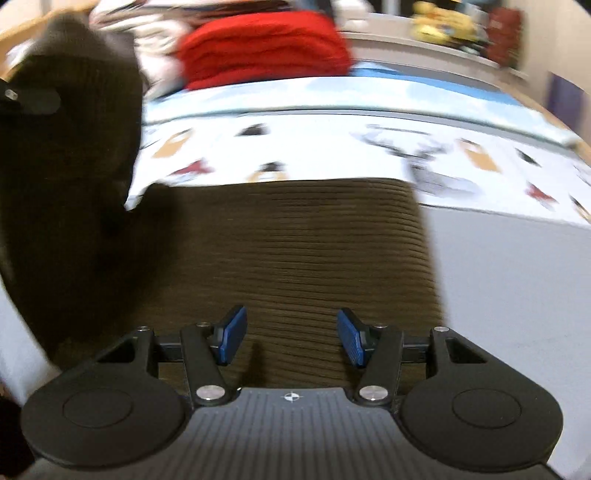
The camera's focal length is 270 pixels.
**At which pixel can you see a grey cover, and how far away, in millimetres?**
(517, 277), 230 mm

**Out of the brown corduroy pants @ (295, 240) and pixel (262, 90), which one is the farther away? Answer in a sentence.**
That would be pixel (262, 90).

